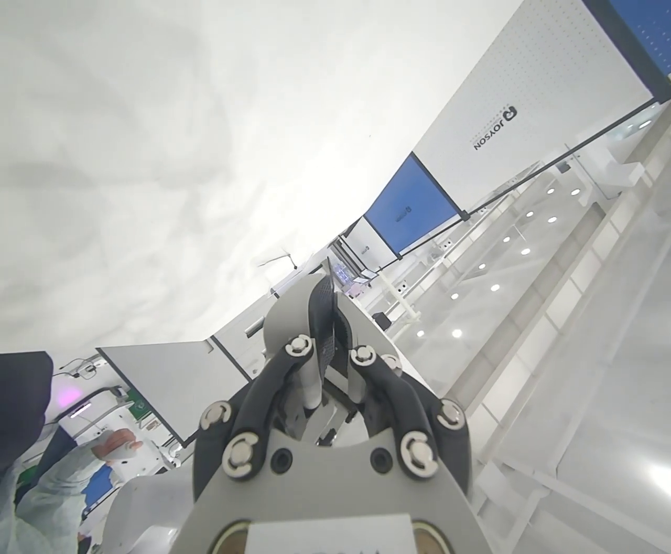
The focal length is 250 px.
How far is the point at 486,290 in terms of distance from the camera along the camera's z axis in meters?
5.896

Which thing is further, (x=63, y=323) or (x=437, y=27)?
(x=437, y=27)

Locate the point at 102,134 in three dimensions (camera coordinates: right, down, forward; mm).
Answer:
(-94, -64, 94)

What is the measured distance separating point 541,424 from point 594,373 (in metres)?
1.281

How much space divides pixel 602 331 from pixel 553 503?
3222mm

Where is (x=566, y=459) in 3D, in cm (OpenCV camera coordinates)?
(368.0, 262.8, 361.8)

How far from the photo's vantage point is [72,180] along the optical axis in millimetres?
99

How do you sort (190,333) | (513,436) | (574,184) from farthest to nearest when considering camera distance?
(574,184)
(513,436)
(190,333)

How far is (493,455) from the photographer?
4.547m

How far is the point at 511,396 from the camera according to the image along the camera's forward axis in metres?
4.930

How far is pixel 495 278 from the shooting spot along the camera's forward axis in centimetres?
598.7

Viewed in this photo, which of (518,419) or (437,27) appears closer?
(437,27)

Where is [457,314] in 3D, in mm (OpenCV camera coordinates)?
(3112, 532, 5909)

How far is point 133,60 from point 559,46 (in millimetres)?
2498

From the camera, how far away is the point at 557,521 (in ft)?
10.582

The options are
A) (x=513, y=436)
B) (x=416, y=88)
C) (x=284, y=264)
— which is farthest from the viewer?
(x=513, y=436)

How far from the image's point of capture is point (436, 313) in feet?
20.258

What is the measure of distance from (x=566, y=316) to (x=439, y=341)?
272.0 centimetres

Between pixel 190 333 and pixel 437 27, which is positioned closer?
pixel 437 27

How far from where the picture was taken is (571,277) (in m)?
5.188

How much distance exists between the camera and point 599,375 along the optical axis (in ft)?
13.030

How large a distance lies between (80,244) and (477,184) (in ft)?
9.308

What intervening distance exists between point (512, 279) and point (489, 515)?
477.7 centimetres
